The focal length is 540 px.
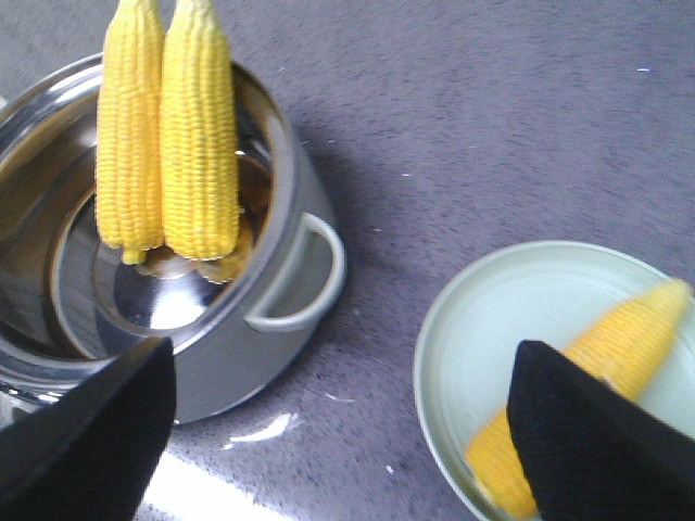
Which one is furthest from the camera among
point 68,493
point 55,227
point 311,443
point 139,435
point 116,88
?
point 55,227

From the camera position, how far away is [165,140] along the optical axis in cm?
34.2

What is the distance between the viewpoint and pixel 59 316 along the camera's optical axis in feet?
1.304

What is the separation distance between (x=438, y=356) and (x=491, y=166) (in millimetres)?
171

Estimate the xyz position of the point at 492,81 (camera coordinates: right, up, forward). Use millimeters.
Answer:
(129, 146, 487)

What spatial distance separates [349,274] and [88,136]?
0.729 ft

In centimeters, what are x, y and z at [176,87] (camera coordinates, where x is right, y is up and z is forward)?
(-10.4, 9.5, 32.7)

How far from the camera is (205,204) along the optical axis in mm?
349

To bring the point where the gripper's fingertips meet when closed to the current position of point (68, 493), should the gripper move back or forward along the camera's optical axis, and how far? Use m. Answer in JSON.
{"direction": "back", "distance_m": 0.043}

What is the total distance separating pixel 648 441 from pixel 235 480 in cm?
34.6

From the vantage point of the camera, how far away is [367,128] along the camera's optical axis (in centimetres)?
48.6

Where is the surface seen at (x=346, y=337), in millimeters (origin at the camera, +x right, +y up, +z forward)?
(-1, -70, 404)

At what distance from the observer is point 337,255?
0.976 ft

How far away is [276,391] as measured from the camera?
1.299 ft

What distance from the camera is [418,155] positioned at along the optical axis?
46.5 centimetres

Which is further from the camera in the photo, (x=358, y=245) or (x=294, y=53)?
(x=294, y=53)

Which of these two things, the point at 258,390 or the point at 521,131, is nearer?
the point at 258,390

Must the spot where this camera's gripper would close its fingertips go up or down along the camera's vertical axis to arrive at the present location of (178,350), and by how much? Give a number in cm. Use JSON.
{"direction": "down", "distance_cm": 2.4}

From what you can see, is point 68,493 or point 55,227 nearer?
point 68,493

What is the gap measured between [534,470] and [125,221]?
325 millimetres

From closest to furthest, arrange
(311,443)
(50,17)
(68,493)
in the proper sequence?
(68,493)
(311,443)
(50,17)

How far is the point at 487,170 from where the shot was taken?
44.7 cm

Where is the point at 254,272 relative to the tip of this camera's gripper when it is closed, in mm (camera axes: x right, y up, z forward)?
(-51, 15, 171)

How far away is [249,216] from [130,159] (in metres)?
0.094

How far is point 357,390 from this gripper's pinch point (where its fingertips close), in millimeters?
276

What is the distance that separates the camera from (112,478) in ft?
0.302

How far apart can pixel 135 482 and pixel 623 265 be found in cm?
35.2
